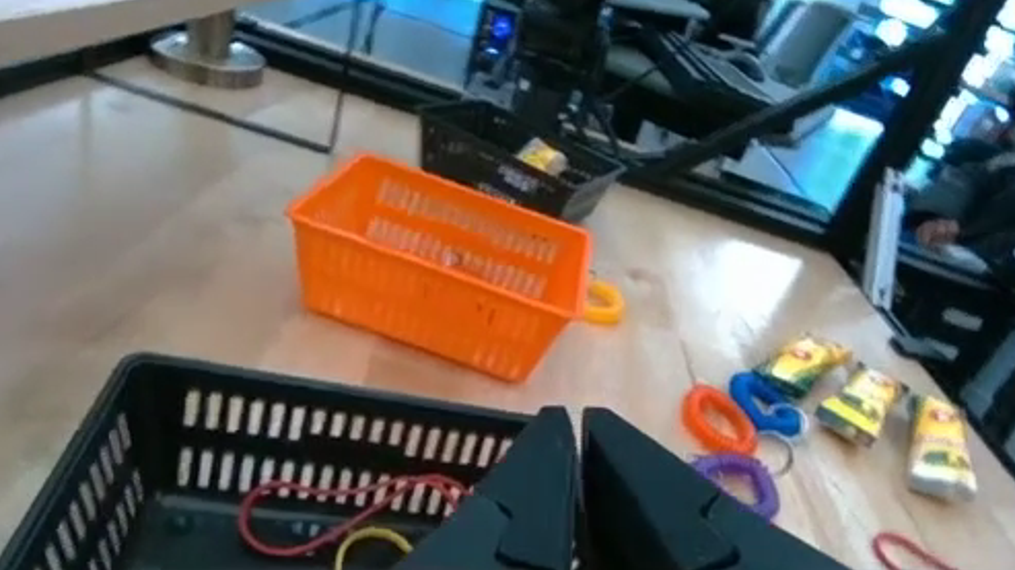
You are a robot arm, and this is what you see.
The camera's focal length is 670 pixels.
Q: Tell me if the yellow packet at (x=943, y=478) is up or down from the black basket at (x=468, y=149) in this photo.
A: Down.
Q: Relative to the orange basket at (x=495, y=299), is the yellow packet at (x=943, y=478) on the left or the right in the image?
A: Right.
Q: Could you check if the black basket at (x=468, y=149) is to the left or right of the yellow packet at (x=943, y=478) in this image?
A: Left.
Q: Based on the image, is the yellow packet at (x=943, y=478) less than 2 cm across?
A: No.
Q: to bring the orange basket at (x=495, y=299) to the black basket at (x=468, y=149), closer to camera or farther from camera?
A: Farther.
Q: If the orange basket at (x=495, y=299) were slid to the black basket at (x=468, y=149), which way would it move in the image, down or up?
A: Up.
